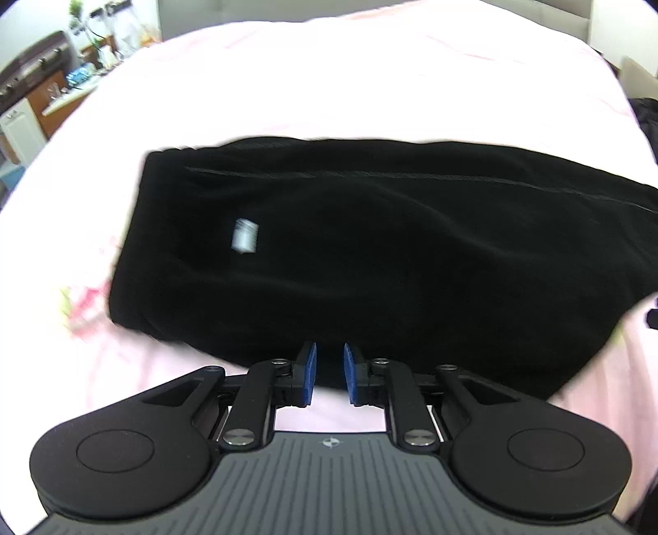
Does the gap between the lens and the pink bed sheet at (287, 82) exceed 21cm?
yes
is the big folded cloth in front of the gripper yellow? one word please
no
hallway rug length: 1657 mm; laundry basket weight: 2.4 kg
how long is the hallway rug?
the hallway rug is 1657 mm long.
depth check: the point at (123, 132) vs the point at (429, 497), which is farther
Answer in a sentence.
The point at (123, 132) is farther.
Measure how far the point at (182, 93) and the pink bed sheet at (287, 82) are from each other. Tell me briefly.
23.5cm or so.
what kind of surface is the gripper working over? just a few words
a bed with a pale sheet
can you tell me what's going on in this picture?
a dark gripper with two fingers is held over a piece of black fabric spread out on a light pink and white bed.
